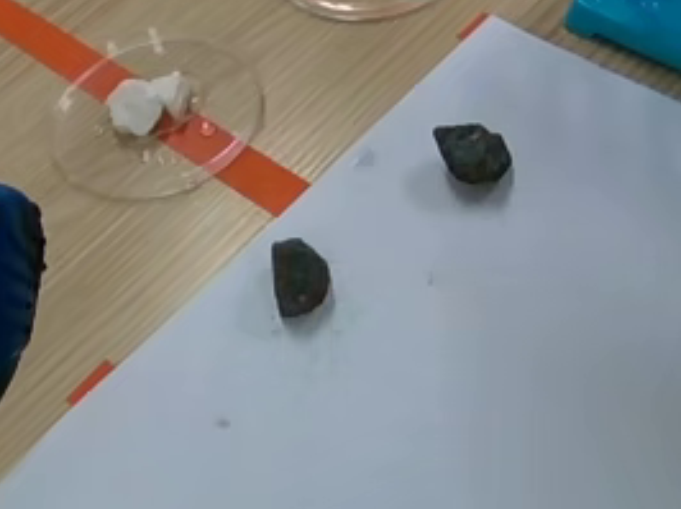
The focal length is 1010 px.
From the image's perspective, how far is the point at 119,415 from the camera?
335 millimetres

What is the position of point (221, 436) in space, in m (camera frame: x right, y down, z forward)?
(-0.039, 0.059, 0.327)

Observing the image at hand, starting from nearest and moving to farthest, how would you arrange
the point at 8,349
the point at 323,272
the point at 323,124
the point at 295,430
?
the point at 8,349
the point at 295,430
the point at 323,272
the point at 323,124

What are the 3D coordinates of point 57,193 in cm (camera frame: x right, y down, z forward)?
(-11.4, -2.5, 39.8)

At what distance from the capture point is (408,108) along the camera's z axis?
40.7 cm

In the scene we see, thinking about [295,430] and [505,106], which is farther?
[505,106]

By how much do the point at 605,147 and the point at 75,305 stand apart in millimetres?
206

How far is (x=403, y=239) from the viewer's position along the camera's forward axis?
36.8 centimetres

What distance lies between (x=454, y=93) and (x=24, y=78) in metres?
0.19

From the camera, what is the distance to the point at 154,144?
1.340ft

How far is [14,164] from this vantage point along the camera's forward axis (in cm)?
41.1

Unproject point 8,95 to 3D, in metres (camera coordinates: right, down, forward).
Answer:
(-0.147, -0.070, 0.436)

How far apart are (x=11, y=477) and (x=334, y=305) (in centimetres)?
12.2

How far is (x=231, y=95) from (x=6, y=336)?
319mm

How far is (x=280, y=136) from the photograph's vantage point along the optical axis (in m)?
0.40

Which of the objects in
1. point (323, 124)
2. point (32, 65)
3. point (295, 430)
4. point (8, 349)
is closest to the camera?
point (8, 349)

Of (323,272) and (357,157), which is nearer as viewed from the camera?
(323,272)

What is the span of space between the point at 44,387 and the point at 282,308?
0.285ft

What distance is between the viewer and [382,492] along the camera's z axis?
0.31 m

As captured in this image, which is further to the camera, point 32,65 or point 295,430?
point 32,65

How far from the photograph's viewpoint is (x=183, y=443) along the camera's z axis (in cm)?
32.7

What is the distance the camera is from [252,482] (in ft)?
1.04
